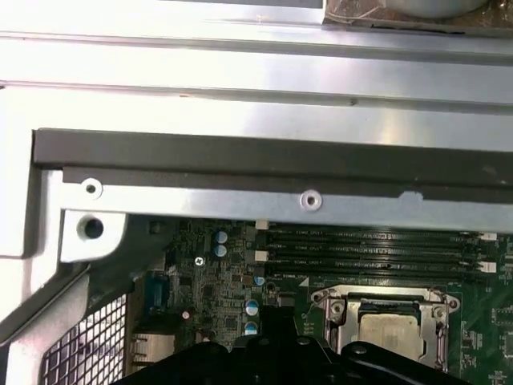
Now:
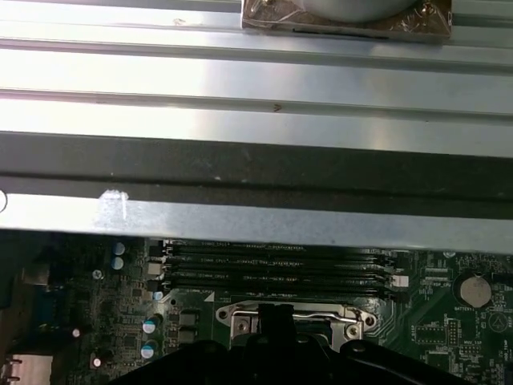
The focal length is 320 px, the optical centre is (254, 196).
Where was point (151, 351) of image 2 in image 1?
[254, 332]
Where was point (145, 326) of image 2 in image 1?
[248, 308]
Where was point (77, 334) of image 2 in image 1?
[186, 316]
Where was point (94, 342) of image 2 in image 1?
[197, 324]
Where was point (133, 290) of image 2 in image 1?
[232, 276]
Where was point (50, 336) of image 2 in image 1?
[160, 318]
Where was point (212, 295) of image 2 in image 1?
[306, 280]
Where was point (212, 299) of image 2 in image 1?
[306, 284]
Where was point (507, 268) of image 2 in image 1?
out of view
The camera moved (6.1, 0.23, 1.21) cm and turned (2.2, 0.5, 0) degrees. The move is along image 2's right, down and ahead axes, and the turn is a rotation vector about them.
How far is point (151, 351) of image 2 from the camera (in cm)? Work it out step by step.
Same point in image 1: (254, 332)
Lens distortion: small
Corrected for the turn = (254, 332) rotated by (-2.2, -0.5, 0) degrees = (251, 347)
Shift in x = 251 - 151 = 100 px
Pixels from centre = 251 - 254 = -3 px
Depth = (focal length * move right - pixels from centre * move ahead) / shift = (320 * 6.1 - (-3) * 1.21) / 100 = (1952 - (-3.63)) / 100 = 1955.63 / 100 = 19.6 cm
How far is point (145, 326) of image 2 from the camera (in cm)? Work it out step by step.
Same point in image 1: (248, 308)
Lens distortion: small
Corrected for the turn = (248, 308) rotated by (-2.2, -0.5, 0) degrees = (245, 322)
Shift in x = 245 - 145 = 100 px
Pixels from centre = 245 - 254 = -9 px
Depth = (focal length * move right - pixels from centre * move ahead) / shift = (320 * 6.1 - (-9) * 1.21) / 100 = (1952 - (-10.89)) / 100 = 1962.89 / 100 = 19.6 cm
